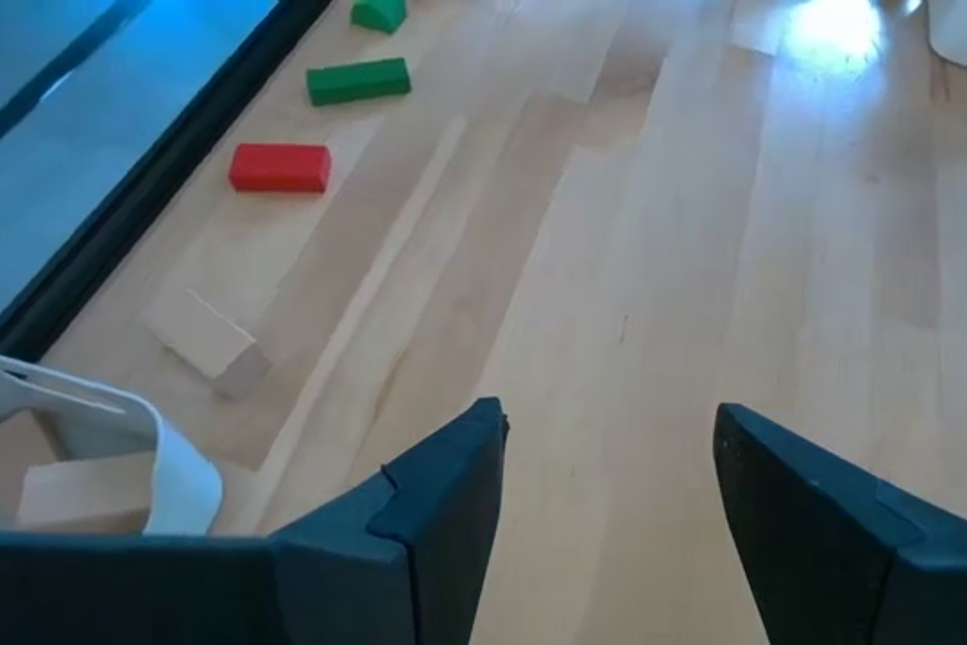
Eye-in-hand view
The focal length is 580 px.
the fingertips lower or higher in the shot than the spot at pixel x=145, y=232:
lower
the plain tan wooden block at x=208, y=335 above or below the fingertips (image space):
above
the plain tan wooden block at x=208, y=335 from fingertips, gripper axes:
left 0.202 metres / down 0.055 metres / forward 0.197 metres
